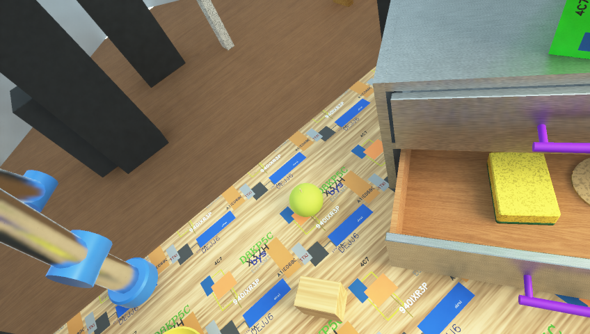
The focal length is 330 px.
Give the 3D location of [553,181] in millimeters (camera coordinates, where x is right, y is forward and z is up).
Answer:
(394, 499, -22)

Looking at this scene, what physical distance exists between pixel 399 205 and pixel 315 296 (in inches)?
6.98

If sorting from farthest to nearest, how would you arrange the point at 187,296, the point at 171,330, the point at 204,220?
the point at 204,220 > the point at 187,296 > the point at 171,330

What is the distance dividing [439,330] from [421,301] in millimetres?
41

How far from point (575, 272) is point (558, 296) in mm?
101

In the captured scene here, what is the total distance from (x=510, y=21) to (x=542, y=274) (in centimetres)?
30.2

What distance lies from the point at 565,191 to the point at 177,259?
673 millimetres

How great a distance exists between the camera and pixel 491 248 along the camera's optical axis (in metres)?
0.38

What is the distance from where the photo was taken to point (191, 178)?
6.992 ft

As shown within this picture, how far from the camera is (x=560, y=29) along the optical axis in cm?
32.5

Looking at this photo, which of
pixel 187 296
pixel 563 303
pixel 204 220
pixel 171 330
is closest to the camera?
pixel 563 303

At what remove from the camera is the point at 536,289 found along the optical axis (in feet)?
1.39

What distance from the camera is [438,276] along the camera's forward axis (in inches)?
19.21

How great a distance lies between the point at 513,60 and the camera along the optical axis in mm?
359

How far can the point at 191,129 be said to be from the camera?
7.975 ft

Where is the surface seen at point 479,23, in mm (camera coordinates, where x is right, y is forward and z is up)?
(231, 410, 180)

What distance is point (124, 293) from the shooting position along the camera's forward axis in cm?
60.2

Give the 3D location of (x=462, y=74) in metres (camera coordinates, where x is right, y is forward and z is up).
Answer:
(0.189, 0.370, 0.104)

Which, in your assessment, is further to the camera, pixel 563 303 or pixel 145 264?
pixel 145 264

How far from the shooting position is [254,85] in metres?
2.50

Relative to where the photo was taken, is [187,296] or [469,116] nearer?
[469,116]

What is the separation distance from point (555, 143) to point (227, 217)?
54.3cm
